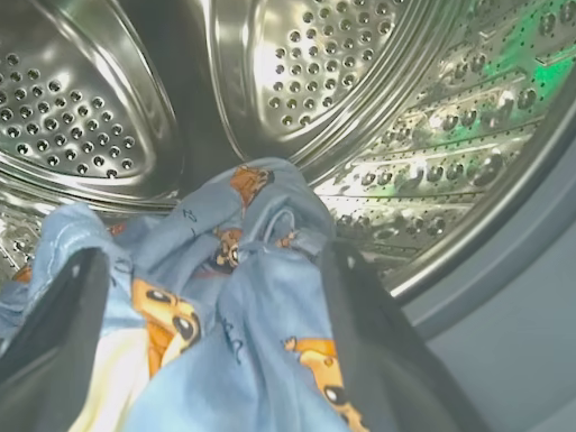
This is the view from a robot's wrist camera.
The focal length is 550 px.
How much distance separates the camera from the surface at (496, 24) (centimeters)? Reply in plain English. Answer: Measured from the camera, the surface at (496, 24) is 39.2 cm away.
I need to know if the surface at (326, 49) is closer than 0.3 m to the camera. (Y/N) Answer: N
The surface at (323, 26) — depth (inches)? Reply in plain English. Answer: The camera sees the surface at (323, 26) at a depth of 17.4 in.
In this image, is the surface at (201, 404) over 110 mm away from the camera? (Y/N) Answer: Y
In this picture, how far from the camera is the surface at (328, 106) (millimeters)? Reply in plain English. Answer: Looking through the camera, the surface at (328, 106) is about 475 mm away.
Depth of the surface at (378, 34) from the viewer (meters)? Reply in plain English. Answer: Looking through the camera, the surface at (378, 34) is about 0.453 m away.
